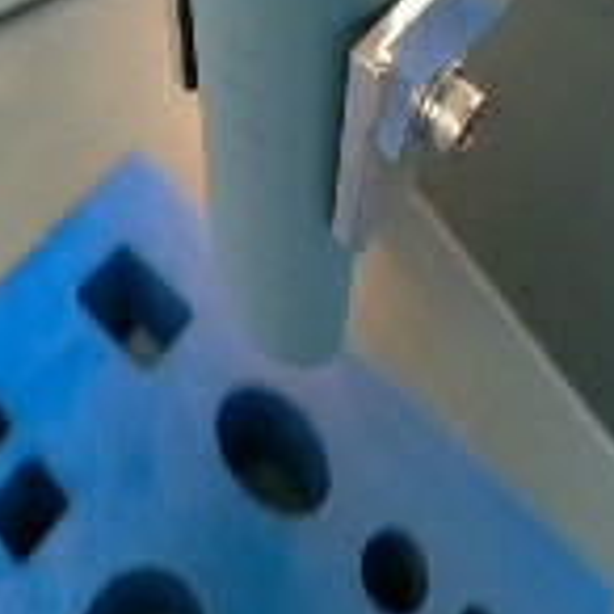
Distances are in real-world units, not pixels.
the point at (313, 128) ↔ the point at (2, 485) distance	6.3 in
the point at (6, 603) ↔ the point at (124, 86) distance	9.6 in
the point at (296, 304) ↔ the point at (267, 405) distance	3.9 in
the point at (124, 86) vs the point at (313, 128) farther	the point at (124, 86)
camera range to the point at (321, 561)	8.7 in
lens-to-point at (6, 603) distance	8.1 in
